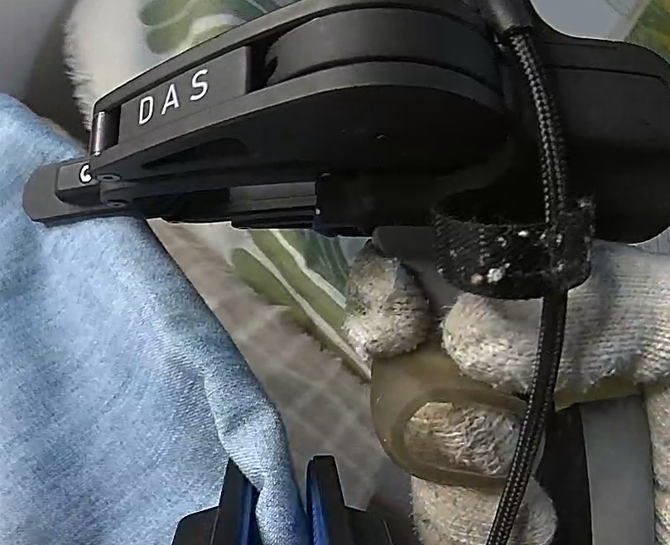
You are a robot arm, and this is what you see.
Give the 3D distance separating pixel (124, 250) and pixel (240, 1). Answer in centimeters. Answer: 52.5 centimeters
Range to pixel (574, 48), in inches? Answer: 3.3 inches
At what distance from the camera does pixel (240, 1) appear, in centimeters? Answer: 55.1 centimeters
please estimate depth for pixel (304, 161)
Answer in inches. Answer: 3.7 inches
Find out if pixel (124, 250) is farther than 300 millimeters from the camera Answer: no
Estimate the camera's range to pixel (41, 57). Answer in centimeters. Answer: 53.6 centimeters
